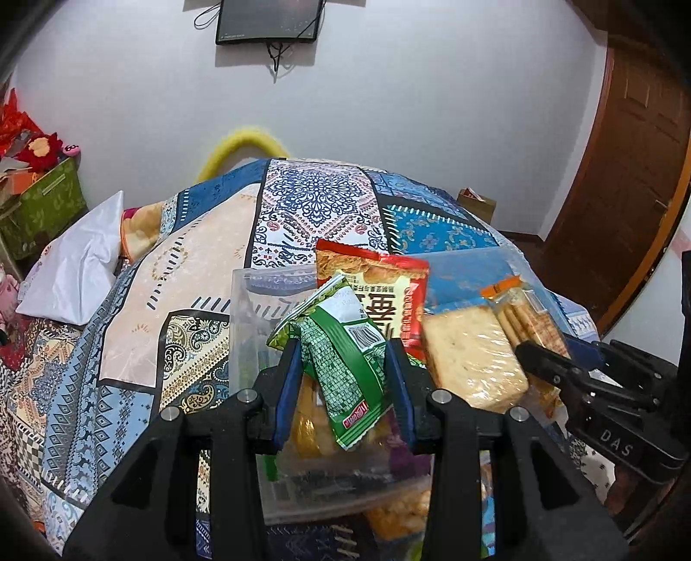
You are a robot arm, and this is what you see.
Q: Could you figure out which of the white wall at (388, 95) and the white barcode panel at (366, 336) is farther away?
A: the white wall
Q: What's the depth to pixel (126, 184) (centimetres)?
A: 92.3 cm
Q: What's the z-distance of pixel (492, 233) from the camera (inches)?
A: 17.4 in
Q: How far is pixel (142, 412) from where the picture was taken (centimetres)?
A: 15.1 cm
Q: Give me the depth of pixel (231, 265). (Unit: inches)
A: 10.3 in
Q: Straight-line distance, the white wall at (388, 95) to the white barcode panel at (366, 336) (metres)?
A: 1.196 m
